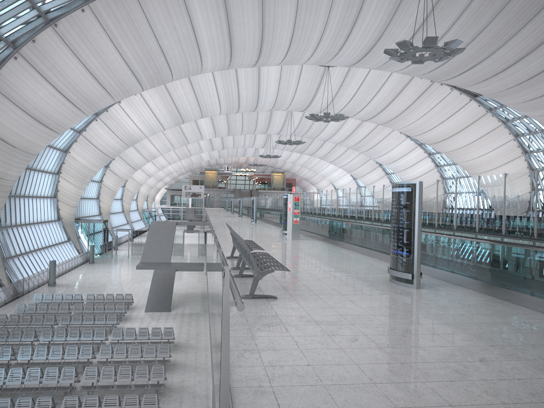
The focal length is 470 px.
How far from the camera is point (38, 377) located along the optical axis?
49.6 feet

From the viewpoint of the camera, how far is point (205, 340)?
71.6ft

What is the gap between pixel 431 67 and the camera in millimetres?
34045

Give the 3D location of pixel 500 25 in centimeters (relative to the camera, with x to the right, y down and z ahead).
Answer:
(1395, -1090, 2873)

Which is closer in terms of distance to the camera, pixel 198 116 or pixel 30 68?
pixel 30 68

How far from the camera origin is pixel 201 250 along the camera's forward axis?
53.2 metres

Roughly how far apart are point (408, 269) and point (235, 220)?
30721mm

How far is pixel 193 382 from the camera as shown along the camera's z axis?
1666cm

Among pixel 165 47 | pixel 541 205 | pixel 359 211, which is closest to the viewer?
pixel 541 205

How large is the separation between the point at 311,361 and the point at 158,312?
24.2 metres

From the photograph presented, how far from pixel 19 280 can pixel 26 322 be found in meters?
9.80

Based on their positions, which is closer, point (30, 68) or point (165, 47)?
point (30, 68)

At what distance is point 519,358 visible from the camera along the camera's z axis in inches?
177

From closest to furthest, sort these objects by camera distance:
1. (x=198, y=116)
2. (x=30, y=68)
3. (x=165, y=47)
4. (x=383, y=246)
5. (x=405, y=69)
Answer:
(x=383, y=246) < (x=30, y=68) < (x=165, y=47) < (x=405, y=69) < (x=198, y=116)

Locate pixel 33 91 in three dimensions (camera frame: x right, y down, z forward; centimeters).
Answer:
(-1331, -629, 2625)

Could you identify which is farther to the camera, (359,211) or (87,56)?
(87,56)

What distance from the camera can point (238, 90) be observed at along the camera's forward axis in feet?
150

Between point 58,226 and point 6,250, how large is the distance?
13108mm

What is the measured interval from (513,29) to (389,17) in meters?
7.78

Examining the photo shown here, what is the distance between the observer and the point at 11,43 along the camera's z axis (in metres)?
23.5

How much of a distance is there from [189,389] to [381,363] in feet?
43.6

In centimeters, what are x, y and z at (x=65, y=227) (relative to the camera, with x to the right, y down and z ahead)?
(-2053, 230, 4687)

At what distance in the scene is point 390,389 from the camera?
366 cm
